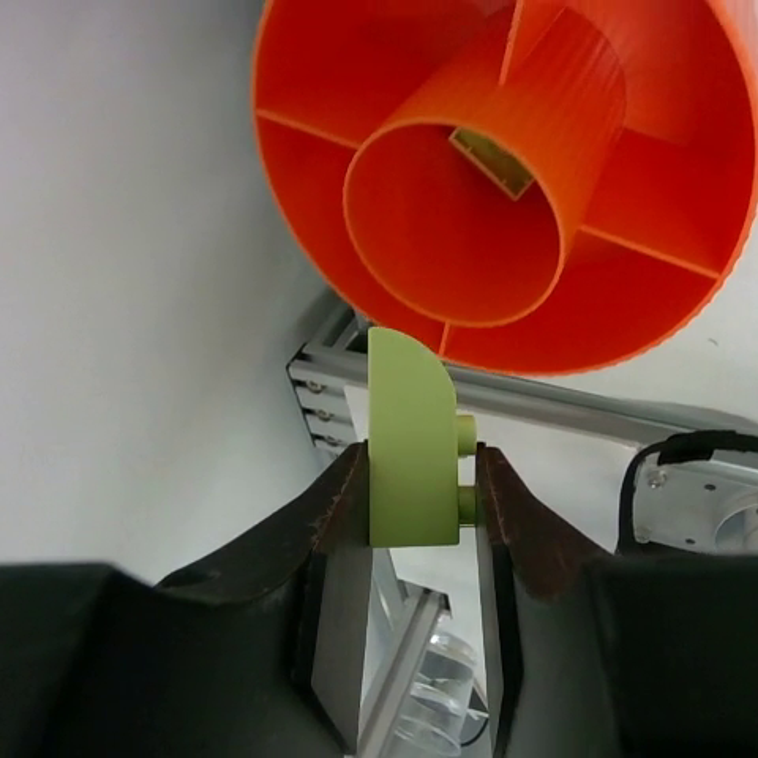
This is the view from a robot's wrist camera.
Cutting a strip off one side of this photo to lose the pale green plastic lego brick at (x=406, y=450) but keep the metal edge rail at (x=607, y=406), which side should I cut, right or left?
A: left
B: right
A: left
If this photo were flipped left to right, which half would the part of the round orange plastic bowl at (x=652, y=191) appear in, right or left?
A: right
B: left
B: left
Which way, right or left in the image, would the pale green plastic lego brick at (x=406, y=450) be shoved if the metal edge rail at (x=607, y=406) were pushed straight into it?
A: left
B: right
A: left
Which statement about distance from the camera is false: the metal edge rail at (x=607, y=406) is nearer or the pale green plastic lego brick at (x=406, y=450) is nearer?
A: the metal edge rail is nearer
B: the pale green plastic lego brick is nearer
A: the metal edge rail is nearer
